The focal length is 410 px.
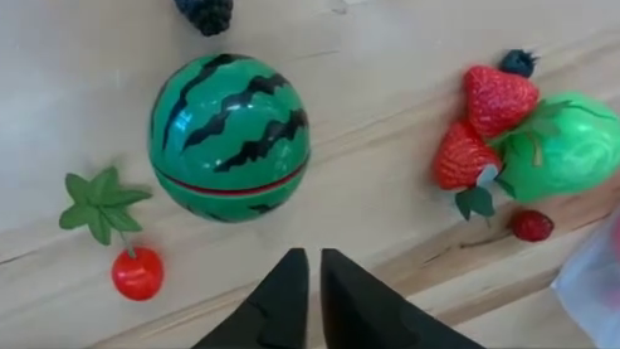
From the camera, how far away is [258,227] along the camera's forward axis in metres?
0.213

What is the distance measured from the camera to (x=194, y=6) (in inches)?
5.94

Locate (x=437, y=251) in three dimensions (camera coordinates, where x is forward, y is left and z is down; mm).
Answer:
(258, -79, 48)

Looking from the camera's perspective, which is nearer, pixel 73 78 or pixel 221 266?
pixel 73 78

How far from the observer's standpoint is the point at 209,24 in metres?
0.158

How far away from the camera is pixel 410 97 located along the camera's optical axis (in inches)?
8.32

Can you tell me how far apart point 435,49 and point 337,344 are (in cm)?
16.4

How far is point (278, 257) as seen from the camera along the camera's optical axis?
0.224 m

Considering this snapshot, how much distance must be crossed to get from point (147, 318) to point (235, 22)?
159mm

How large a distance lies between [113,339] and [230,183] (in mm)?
143

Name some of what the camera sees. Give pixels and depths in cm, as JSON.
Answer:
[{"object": "small red cherry tomato", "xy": [137, 272], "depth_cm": 18.3}, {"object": "dark-striped green toy watermelon ball", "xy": [228, 137], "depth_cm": 13.0}, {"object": "bright green fruit", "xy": [565, 145], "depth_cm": 19.7}]

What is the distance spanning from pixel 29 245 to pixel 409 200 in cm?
19.7

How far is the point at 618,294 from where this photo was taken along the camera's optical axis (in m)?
0.266

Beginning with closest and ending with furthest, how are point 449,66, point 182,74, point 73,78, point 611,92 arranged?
point 182,74 → point 73,78 → point 449,66 → point 611,92

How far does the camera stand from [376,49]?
0.644ft

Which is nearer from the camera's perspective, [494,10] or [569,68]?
[494,10]

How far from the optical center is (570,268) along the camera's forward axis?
29.7 cm

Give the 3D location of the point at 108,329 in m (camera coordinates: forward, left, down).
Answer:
(0.209, 0.109, 0.084)
